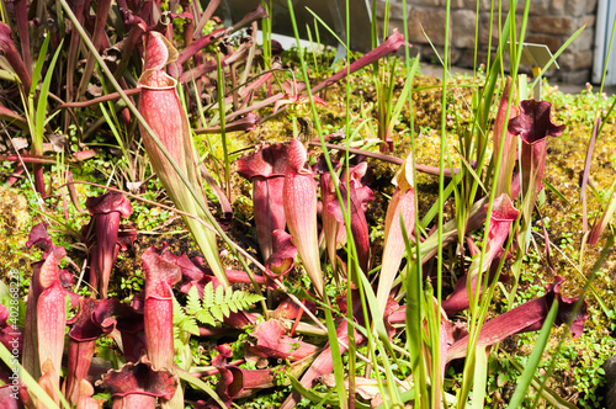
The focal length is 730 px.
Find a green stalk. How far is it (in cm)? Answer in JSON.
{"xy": [223, 123], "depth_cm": 93.2}
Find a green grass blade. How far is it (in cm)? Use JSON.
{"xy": [557, 54], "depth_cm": 91.0}
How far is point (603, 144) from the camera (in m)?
1.275
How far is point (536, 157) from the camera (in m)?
0.921
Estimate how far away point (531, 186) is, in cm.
92.5
